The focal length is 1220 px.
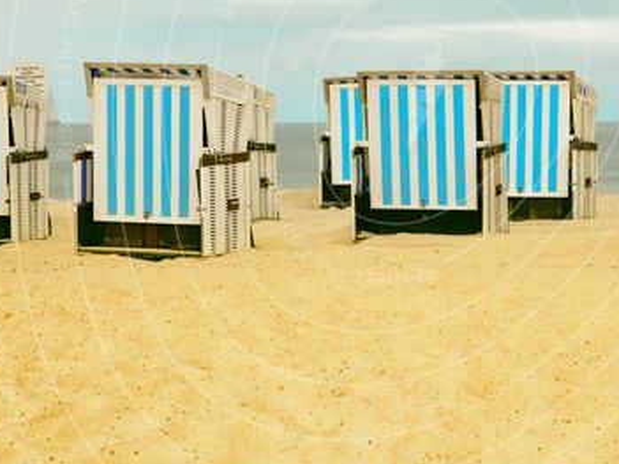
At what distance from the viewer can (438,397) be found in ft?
28.8

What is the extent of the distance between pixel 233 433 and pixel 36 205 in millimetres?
11023

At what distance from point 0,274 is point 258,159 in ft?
32.0

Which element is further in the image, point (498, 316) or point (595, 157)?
point (595, 157)

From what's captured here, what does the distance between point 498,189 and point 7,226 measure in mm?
7267

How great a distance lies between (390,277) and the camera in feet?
38.3

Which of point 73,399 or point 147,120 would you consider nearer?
point 73,399

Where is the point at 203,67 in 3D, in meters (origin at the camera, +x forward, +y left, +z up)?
(15.23, 1.31, 2.04)

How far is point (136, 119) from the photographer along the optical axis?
15.7 meters

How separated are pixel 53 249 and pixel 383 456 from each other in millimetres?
9892

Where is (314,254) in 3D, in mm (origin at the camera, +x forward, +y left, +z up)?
(14496, -69, -268)

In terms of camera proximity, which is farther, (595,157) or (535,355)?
(595,157)

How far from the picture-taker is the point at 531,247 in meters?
15.5

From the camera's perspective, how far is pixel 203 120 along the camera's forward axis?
15.4 meters

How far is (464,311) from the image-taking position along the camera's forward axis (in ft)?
34.1

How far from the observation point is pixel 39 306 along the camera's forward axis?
36.5ft

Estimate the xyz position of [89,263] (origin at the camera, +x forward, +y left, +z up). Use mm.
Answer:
(14827, 2598, -364)

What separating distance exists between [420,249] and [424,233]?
223 centimetres

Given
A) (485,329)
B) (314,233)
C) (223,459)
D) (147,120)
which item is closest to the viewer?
(223,459)

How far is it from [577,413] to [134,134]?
870 cm

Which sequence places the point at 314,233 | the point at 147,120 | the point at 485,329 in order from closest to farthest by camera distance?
the point at 485,329
the point at 147,120
the point at 314,233

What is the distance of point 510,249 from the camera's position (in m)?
15.5

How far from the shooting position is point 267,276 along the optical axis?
12240 mm
